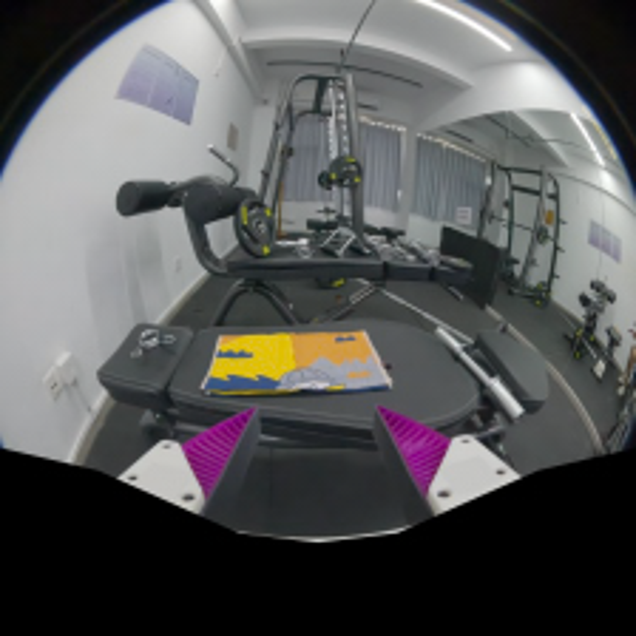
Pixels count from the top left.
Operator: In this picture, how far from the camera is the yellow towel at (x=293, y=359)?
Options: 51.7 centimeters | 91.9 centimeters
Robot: 51.7 centimeters
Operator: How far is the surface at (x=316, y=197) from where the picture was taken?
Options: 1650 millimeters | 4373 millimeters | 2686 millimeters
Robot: 4373 millimeters
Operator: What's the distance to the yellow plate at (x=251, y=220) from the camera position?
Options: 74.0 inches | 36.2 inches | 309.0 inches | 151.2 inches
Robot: 36.2 inches
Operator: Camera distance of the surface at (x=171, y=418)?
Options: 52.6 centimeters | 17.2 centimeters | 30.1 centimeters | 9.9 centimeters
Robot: 52.6 centimeters
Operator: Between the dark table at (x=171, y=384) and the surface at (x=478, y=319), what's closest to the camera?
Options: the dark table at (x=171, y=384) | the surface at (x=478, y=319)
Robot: the dark table at (x=171, y=384)
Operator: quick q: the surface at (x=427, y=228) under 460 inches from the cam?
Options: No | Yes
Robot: Yes
